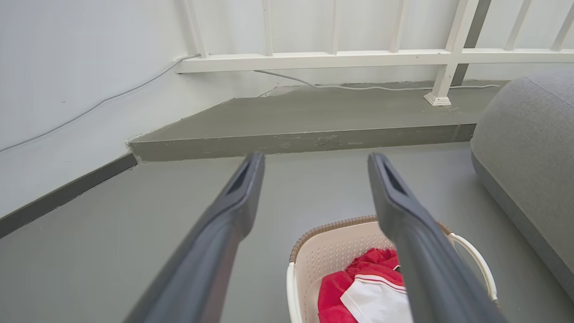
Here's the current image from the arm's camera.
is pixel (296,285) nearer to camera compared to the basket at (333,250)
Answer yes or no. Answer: yes
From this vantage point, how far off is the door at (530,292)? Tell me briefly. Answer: The camera can't see the door from here.
